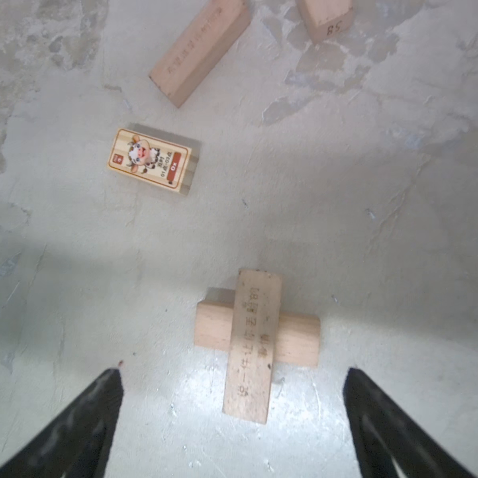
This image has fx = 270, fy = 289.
(1) Sorting the printed block at <151, 159> and the tower at <255, 331> by pixel x in descending order, which comes first, the tower at <255, 331> or the printed block at <151, 159>? Return JSON.
Solution: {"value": "the tower"}
(2) If a cursor that belongs on the printed block at <151, 159> sat on the tower at <255, 331> instead, which way would it be off, right or left? Return JSON.
Solution: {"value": "right"}
